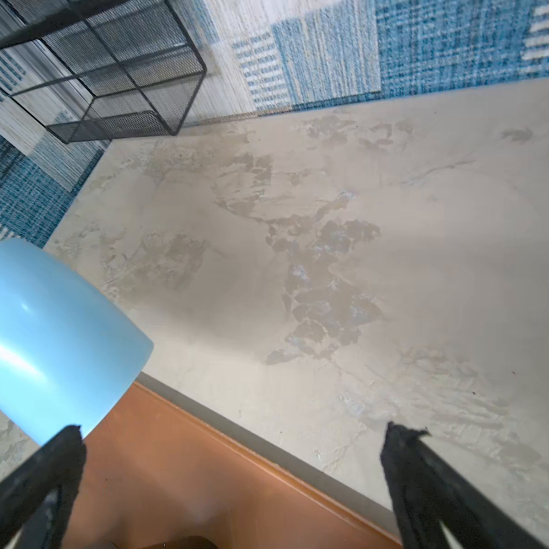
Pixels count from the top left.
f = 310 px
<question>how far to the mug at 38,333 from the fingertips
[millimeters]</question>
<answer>about 120 mm</answer>
